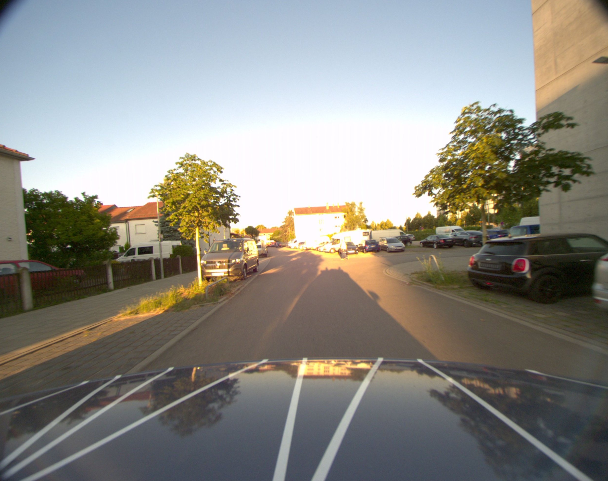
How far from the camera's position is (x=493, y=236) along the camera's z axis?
22581 millimetres

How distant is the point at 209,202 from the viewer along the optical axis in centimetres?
643

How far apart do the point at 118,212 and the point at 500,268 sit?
144 feet

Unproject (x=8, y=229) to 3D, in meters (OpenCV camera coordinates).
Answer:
(-12.00, -0.43, 9.18)

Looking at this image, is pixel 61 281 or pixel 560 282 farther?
pixel 61 281

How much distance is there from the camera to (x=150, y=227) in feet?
101

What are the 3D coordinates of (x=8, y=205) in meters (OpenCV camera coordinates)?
(-12.06, -1.40, 9.23)

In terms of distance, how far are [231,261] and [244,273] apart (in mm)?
864

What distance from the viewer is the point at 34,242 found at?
10939mm

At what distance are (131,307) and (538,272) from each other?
1020 centimetres

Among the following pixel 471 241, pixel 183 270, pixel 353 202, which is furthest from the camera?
pixel 353 202

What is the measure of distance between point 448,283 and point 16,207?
667 inches

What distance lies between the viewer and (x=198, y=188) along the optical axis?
6.71 metres

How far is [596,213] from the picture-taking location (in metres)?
8.42

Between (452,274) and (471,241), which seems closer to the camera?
(452,274)

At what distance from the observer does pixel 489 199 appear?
625cm

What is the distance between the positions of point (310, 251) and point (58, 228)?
31.7 m

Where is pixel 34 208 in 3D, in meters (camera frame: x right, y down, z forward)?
(-13.58, -1.58, 11.41)

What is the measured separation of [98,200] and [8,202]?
11.6 feet

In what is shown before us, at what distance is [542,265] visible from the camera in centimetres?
477

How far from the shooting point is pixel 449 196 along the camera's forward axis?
7.21 meters

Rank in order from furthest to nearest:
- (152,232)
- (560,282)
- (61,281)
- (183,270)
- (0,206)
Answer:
(152,232), (183,270), (0,206), (61,281), (560,282)
